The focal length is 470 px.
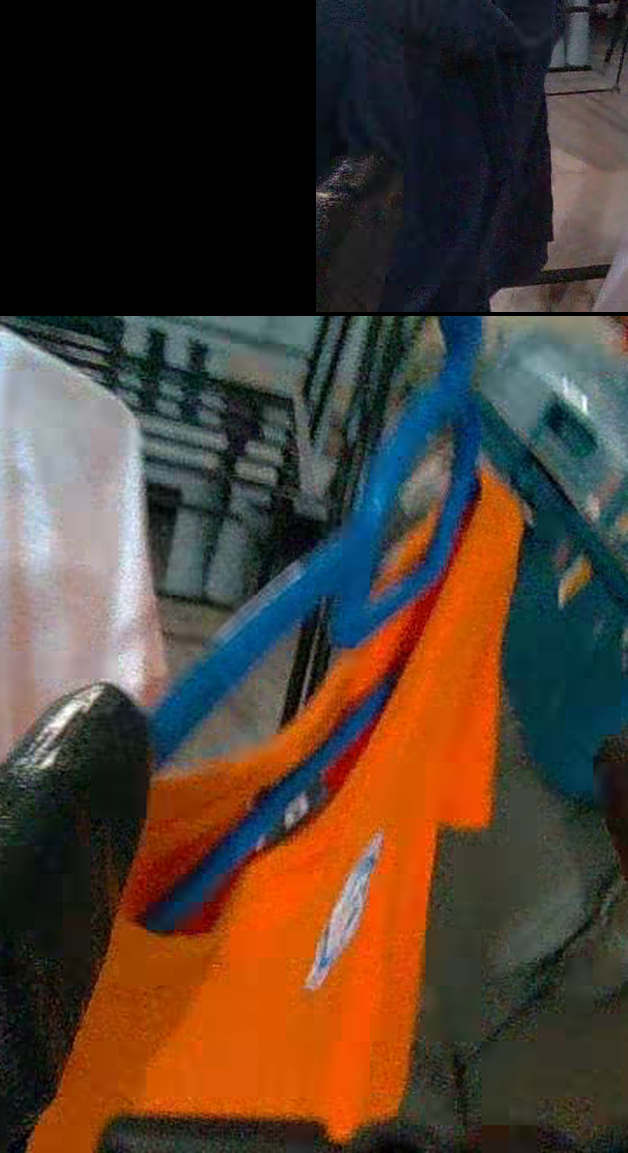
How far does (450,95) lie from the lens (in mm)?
156

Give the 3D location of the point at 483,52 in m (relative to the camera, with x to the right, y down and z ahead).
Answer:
(0.004, -0.035, 0.159)

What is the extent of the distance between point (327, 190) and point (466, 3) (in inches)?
3.47

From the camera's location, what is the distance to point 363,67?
0.11m

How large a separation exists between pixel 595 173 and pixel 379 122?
1.05 m

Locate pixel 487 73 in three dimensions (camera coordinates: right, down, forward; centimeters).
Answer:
(0.5, -2.9, 16.5)

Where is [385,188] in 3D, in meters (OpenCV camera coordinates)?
(-0.016, 0.006, 0.089)

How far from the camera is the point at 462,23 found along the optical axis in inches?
5.69

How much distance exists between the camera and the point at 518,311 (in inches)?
33.83

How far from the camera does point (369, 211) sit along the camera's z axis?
3.19 inches

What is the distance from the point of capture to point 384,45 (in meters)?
0.11

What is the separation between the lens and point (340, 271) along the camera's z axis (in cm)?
7.1

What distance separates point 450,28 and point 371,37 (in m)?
0.03

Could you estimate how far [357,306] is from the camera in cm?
7.9

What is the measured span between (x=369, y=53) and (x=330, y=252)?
5.7cm

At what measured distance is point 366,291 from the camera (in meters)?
0.08
